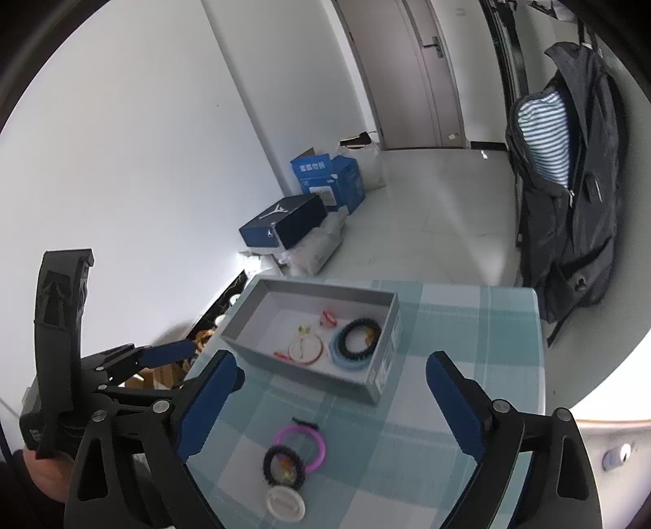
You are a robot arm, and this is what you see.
- is pixel [324, 125] closer than 42 inches to the camera
- no
- how far behind pixel [350, 365], depth-wise, is pixel [306, 141] (inches)?
- 46.0 inches
- In this picture, how far from the camera is pixel [255, 115] (inches)?
- 42.3 inches
- Which is the more faraway one, pixel [396, 106] or pixel [299, 350]?
- pixel [396, 106]
